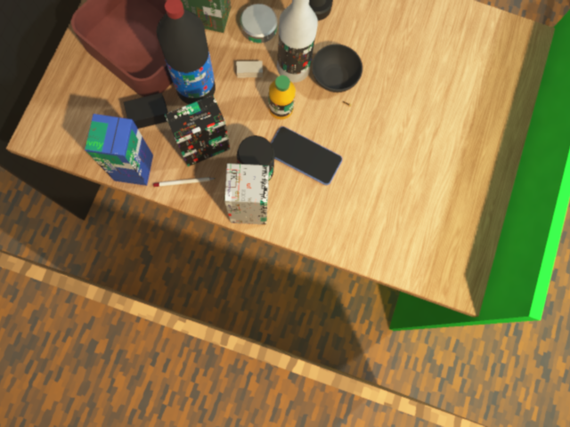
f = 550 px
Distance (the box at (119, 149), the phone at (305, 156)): 404 millimetres
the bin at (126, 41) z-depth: 1262 millimetres
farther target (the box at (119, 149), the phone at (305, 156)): the phone
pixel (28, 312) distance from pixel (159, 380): 522 millimetres
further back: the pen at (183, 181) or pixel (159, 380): pixel (159, 380)
